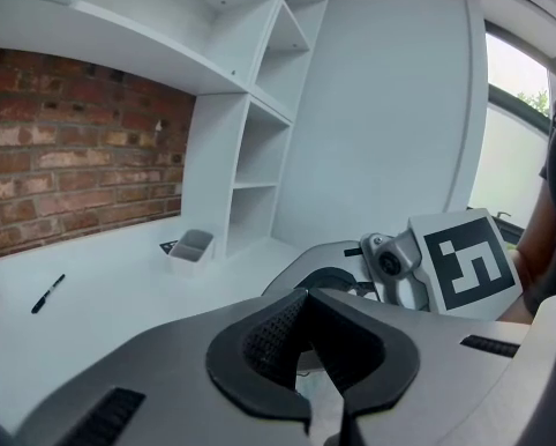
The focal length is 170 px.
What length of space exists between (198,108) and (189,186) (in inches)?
10.11

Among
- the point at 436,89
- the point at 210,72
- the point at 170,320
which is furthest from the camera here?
the point at 436,89

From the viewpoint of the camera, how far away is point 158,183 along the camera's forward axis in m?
0.579

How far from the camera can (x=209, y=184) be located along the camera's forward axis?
19.97 inches

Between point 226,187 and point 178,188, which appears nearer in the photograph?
point 226,187

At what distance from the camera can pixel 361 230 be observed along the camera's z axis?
2.300ft

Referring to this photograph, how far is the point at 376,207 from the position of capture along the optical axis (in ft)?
2.155

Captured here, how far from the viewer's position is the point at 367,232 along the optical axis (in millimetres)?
694

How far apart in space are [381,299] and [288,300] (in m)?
0.069

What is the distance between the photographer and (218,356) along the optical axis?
0.053 m

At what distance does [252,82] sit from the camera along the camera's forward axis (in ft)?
1.223

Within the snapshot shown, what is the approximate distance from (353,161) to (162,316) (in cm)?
78.6

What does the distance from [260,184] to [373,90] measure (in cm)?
61.5

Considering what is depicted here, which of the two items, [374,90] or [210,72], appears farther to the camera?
[374,90]

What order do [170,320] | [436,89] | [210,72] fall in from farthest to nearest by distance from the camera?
[436,89] → [170,320] → [210,72]

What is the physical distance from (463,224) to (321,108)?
2.424 feet

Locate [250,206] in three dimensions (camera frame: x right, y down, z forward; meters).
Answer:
(-0.122, -0.074, 0.780)

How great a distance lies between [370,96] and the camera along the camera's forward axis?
550 millimetres

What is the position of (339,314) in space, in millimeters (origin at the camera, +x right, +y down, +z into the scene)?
(28, 45, 77)

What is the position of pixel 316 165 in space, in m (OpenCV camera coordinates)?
(0.161, -0.242, 0.698)

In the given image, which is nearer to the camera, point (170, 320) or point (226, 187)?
point (170, 320)

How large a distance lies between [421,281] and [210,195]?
1.744 ft

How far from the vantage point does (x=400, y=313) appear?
0.210 ft
